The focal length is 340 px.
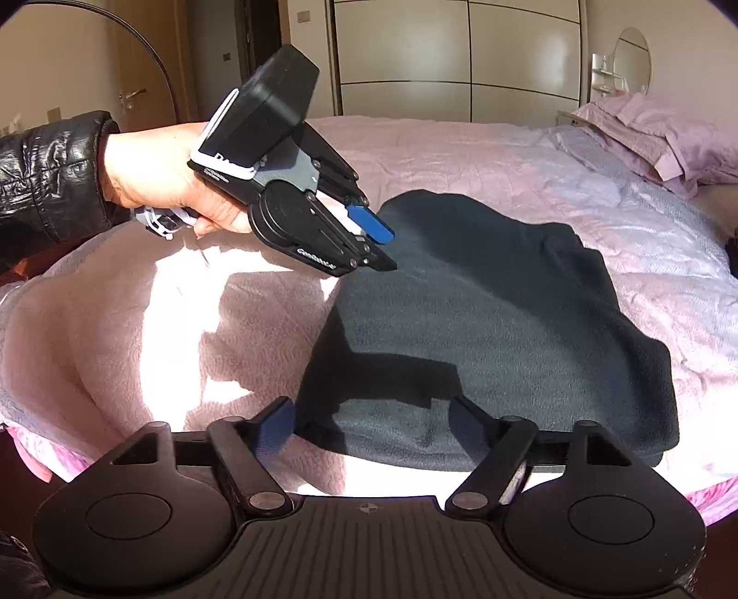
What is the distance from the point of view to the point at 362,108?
202.7 centimetres

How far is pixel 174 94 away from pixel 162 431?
8.266 ft

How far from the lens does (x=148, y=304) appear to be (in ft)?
0.987

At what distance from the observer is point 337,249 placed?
0.643ft

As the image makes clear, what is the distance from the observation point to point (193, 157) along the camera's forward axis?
0.486 ft

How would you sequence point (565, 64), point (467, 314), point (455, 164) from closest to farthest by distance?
point (467, 314) < point (455, 164) < point (565, 64)

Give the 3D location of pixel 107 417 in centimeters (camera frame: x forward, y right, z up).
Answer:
(21.1, -20.9, -7.8)

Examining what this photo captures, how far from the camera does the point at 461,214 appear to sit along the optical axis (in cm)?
35.0

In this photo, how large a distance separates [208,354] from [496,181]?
0.627 m

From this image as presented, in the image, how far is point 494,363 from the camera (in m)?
0.212

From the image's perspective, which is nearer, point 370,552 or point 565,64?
point 370,552

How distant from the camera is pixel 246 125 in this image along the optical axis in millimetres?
135

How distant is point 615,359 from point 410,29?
7.938 feet

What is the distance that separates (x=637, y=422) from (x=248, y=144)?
0.910ft

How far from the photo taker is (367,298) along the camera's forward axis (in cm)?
26.2

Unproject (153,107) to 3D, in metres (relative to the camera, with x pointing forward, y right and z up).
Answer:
(1.502, -1.311, 1.317)

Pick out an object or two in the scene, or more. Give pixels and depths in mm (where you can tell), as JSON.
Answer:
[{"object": "round mirror", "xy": [631, 59]}, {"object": "black fleece garment", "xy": [484, 300], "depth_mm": 257}]
